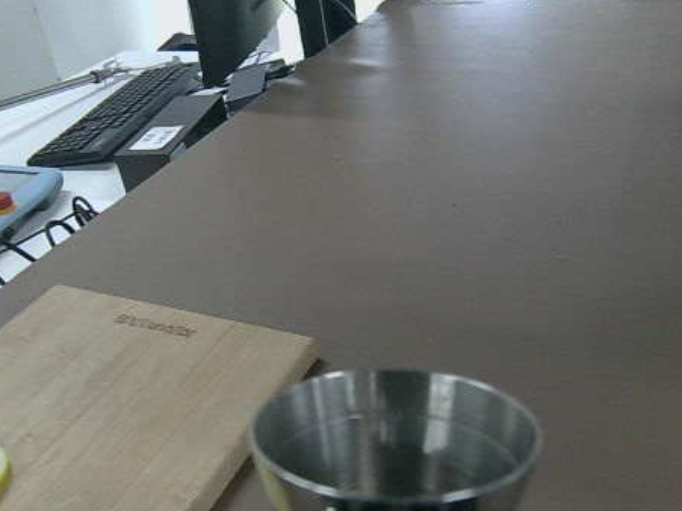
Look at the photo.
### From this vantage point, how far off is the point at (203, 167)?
784 millimeters from the camera.

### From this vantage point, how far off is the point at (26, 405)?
444 millimeters from the camera.

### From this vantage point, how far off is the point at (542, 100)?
844 millimeters from the camera.

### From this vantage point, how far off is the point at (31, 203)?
934 millimeters from the camera.

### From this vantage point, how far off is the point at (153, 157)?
934 millimeters from the camera.

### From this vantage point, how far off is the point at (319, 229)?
638 millimeters from the camera.

